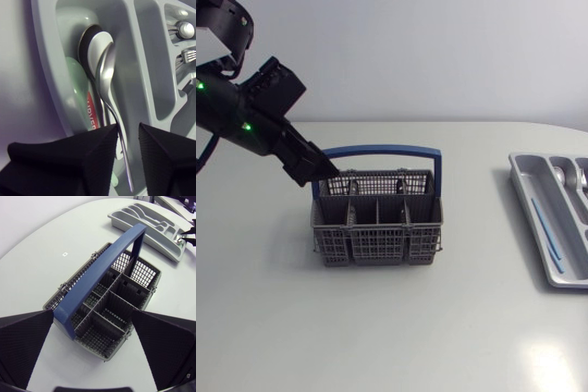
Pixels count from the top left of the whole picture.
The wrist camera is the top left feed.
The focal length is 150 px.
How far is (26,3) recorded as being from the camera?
85 mm

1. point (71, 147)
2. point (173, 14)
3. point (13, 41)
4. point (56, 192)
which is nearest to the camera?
point (56, 192)

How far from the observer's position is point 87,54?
0.345 feet

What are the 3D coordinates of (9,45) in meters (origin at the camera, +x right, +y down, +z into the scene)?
(-0.063, -0.034, 0.085)

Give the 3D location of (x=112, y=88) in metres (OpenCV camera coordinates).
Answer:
(0.013, -0.009, 0.133)

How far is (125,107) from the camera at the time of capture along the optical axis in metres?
0.133

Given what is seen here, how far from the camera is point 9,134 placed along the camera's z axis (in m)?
0.089

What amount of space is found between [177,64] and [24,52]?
246 mm

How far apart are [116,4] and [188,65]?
25.6cm

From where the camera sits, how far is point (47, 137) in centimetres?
10.7

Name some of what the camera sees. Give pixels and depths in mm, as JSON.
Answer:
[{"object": "spoon", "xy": [104, 63], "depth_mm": 102}]

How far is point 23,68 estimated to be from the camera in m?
0.093

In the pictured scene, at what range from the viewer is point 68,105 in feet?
0.268

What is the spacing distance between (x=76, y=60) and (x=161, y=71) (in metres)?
0.090

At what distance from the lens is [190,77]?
241 millimetres

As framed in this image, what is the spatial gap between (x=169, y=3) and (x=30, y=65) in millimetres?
159

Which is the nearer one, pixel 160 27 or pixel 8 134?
pixel 8 134

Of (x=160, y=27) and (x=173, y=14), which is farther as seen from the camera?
(x=173, y=14)
